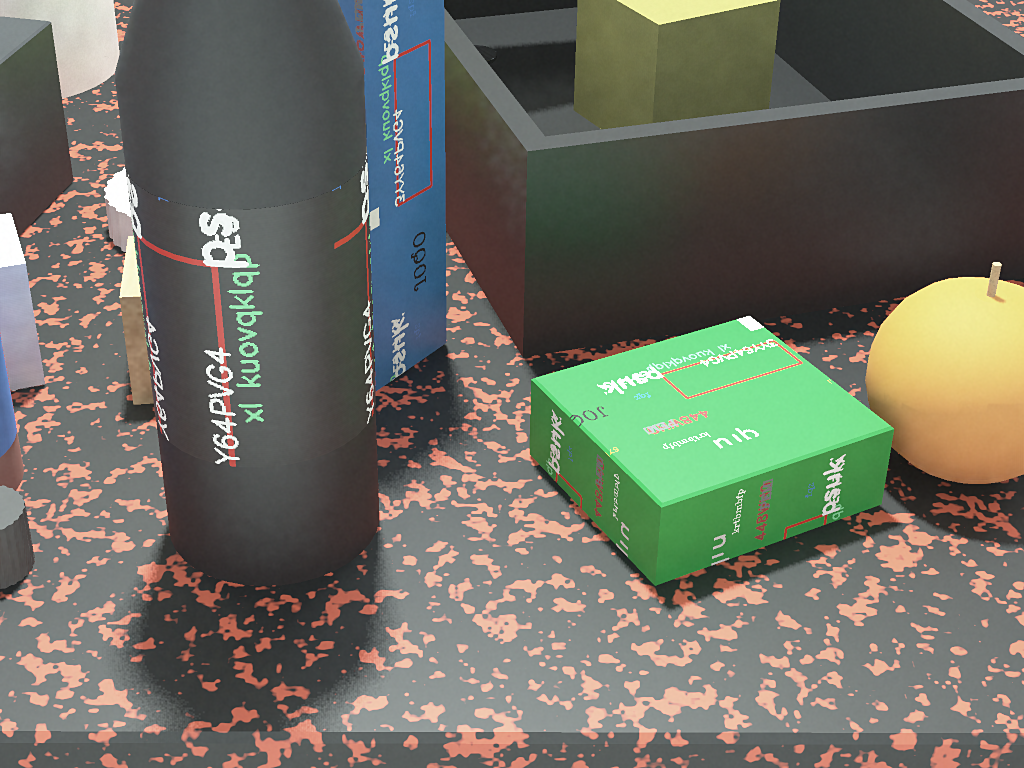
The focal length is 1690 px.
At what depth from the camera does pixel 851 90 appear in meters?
0.71

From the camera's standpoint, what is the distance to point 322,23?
39.3 centimetres

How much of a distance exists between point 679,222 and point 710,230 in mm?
12

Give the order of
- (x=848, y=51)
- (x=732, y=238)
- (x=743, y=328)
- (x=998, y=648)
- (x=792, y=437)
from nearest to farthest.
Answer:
(x=998, y=648) < (x=792, y=437) < (x=743, y=328) < (x=732, y=238) < (x=848, y=51)

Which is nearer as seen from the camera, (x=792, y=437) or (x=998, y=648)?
(x=998, y=648)

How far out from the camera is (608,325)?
1.854 feet

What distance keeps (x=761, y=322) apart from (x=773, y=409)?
0.10 m

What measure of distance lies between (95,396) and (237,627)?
0.12 metres

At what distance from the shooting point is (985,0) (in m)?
0.85

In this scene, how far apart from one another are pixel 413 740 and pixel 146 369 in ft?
0.56

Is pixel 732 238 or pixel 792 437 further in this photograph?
pixel 732 238

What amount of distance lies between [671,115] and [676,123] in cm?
13.6

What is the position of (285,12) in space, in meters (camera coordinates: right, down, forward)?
(-0.052, -0.085, 0.385)

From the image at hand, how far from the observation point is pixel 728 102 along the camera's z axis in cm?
68.5

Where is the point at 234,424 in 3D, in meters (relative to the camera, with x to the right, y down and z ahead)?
(-0.071, 0.010, 0.432)

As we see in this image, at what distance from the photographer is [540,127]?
0.71 metres

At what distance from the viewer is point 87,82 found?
737 mm

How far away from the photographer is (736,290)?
22.60 inches

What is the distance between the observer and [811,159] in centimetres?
55.5

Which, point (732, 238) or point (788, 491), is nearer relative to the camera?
point (788, 491)

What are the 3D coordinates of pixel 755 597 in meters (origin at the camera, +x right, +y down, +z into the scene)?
(0.066, 0.058, 0.461)

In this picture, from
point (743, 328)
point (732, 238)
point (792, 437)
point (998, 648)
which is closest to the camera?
point (998, 648)

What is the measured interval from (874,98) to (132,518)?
27.4 centimetres
